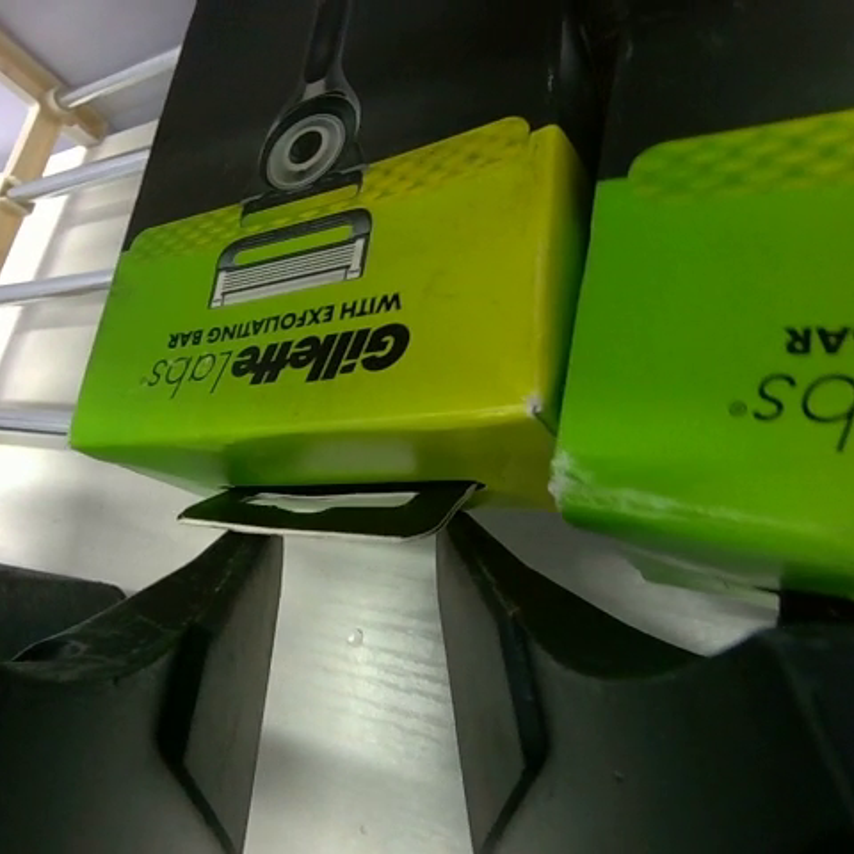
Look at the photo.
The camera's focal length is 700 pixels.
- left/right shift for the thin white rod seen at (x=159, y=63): left 0.087 meters
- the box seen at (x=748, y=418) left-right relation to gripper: right
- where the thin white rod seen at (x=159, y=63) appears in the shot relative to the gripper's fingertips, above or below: above
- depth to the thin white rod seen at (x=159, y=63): 0.313 meters
